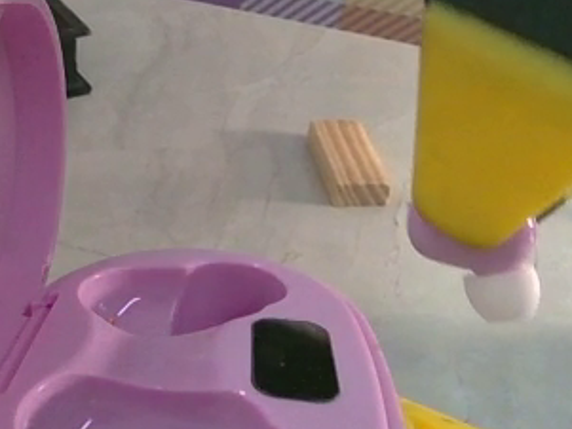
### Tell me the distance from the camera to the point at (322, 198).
Roughly 39.6 centimeters

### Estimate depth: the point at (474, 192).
Roughly 12.3 centimeters

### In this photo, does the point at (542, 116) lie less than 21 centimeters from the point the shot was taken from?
Yes

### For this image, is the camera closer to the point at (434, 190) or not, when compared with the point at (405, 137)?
Yes

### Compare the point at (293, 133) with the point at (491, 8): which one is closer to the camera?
The point at (491, 8)

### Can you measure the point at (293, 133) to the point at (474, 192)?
Roughly 32.3 centimeters

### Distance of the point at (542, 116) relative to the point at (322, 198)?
Roughly 28.8 centimeters

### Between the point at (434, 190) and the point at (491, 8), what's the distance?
Roughly 3.2 centimeters

